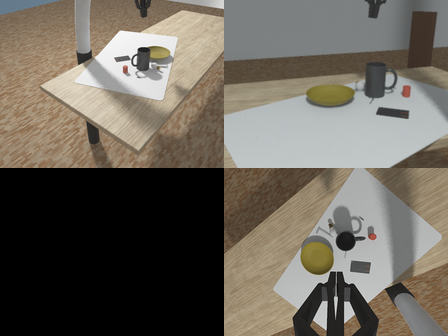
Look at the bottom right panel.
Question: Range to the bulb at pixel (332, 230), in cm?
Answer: 37.7cm

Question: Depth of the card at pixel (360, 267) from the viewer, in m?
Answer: 0.427m

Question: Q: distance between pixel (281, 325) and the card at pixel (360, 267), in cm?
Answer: 60.4cm

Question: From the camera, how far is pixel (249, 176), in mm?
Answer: 1177mm

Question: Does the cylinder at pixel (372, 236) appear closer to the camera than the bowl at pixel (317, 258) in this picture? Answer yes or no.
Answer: yes

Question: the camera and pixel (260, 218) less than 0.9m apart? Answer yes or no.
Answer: no

